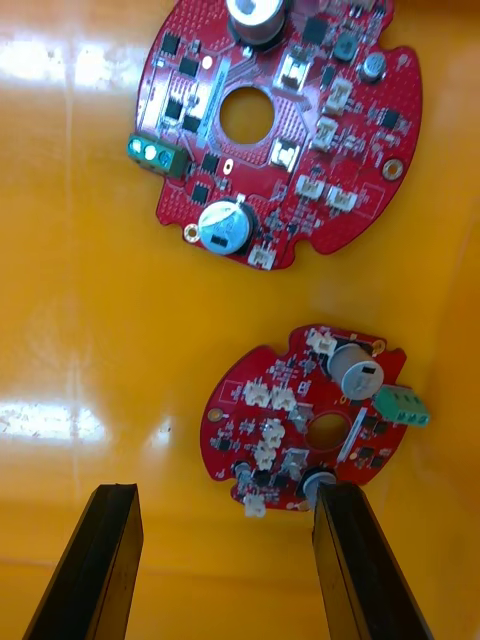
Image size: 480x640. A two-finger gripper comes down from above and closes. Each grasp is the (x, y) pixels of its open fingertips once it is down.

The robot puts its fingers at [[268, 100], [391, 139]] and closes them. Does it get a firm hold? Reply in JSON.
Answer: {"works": true}

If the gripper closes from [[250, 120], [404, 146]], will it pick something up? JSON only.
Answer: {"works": true}

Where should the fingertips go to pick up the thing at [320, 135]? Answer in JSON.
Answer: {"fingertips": [[285, 102], [374, 133]]}

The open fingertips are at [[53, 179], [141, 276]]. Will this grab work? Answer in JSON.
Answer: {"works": false, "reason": "misses"}

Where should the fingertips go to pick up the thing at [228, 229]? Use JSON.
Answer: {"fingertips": [[205, 171], [251, 276]]}

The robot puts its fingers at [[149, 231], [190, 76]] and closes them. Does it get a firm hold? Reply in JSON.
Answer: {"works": true}

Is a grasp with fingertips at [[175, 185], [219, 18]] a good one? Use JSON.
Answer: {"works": false, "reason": "blocked"}

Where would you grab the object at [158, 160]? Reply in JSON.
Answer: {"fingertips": [[150, 202], [176, 106]]}

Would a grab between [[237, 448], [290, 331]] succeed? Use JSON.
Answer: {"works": true}

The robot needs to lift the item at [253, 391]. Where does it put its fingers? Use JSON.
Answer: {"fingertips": [[258, 426], [283, 364]]}

